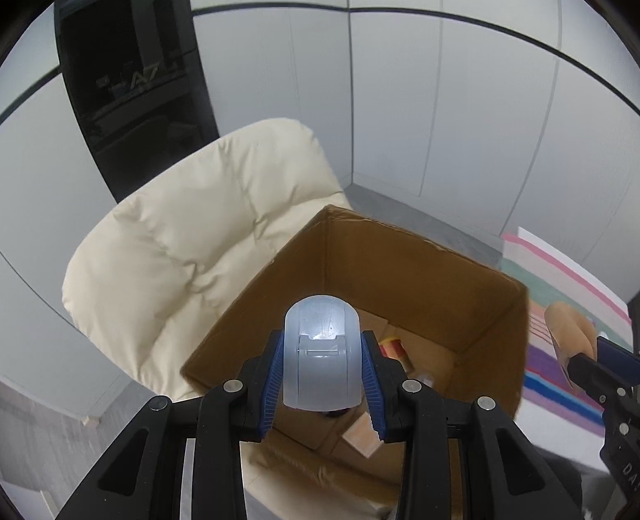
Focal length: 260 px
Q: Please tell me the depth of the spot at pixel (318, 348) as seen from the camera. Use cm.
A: 11.0cm
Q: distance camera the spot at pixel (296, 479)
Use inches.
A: 8.7in
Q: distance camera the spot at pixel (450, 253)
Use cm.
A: 27.8cm
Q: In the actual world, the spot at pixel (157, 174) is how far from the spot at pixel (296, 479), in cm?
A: 76.0cm
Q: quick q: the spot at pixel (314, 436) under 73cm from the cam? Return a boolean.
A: true
